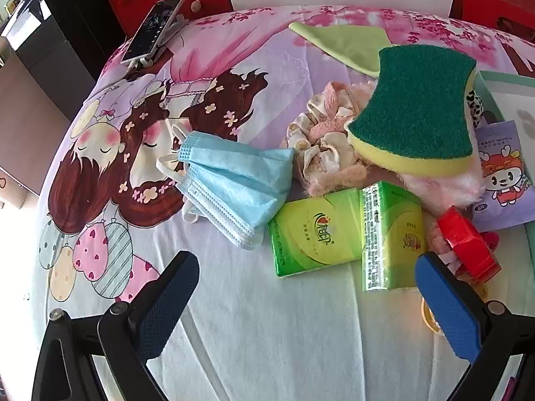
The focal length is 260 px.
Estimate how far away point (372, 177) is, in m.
0.176
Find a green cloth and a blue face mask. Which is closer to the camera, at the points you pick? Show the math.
Green cloth: pixel (356, 46), depth ≈ 27.9 cm
Blue face mask: pixel (235, 184), depth ≈ 16.7 cm
Compare the depths: 16.7 < 27.9
Answer: blue face mask
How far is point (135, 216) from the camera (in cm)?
20.0
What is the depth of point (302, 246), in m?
0.155
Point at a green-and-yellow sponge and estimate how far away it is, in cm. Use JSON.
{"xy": [411, 126], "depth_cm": 13.7}
